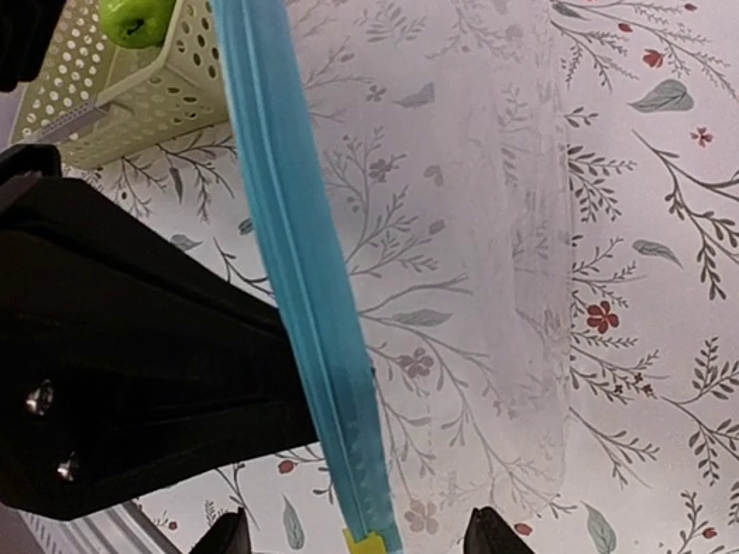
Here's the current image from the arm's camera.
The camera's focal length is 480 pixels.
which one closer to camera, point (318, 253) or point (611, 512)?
point (318, 253)
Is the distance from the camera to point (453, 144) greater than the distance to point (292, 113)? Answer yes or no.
Yes
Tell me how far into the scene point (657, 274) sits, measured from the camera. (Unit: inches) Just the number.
7.3
